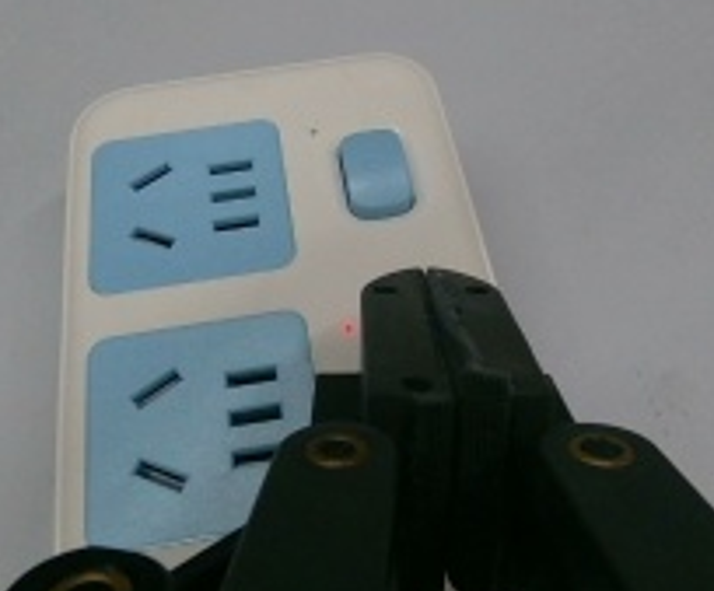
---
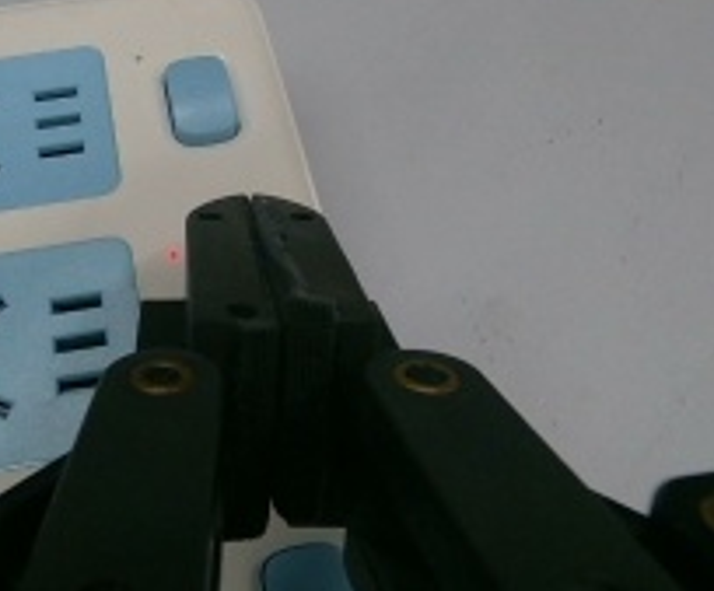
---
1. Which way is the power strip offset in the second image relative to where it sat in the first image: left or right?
Left.
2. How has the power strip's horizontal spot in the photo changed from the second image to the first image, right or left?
Right.
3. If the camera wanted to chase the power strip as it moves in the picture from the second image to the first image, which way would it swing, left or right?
Right.
